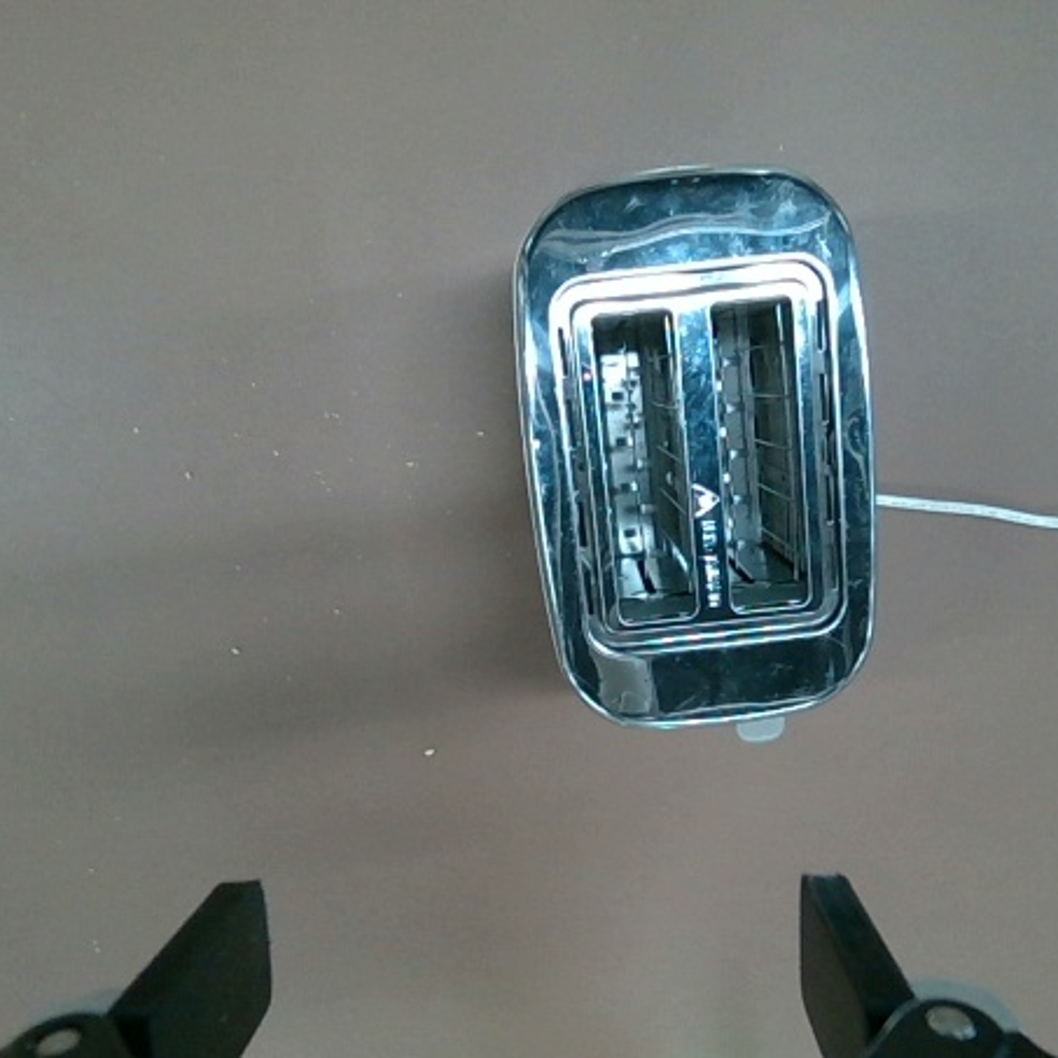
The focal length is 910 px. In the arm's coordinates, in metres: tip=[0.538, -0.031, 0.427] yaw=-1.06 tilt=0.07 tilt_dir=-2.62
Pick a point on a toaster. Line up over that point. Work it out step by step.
Toaster: pixel (692, 444)
Where the gripper would land: (564, 591)
Gap right in the image ≈ 0.059 m
Gap up in the image ≈ 0.066 m
Image right, in the arm's axes = (cos(yaw), sin(yaw)) = (cos(-1.06), sin(-1.06)) = (0.489, -0.872)
Image up, in the arm's axes = (-sin(yaw), cos(yaw)) = (0.872, 0.489)
Move = gap right × image right + gap up × image up = 0.059 × (0.489, -0.872) + 0.066 × (0.872, 0.489) = (0.086, -0.019) m
Target = tip + move = (0.538, -0.031) + (0.086, -0.019) = (0.624, -0.050) m
Length of the move = √(0.086² + (-0.019)²) = 0.088 m
Lined up already (within 0.02 m)? 0.088 ≥ 0.02, so no
